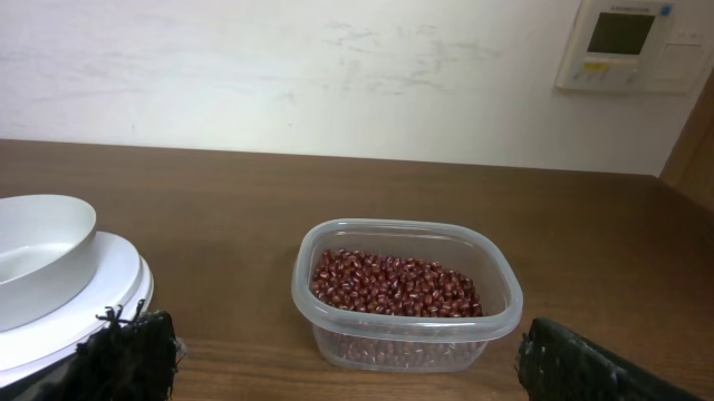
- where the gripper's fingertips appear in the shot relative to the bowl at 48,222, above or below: below
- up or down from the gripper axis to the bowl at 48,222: down
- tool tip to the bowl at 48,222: 32.7 cm
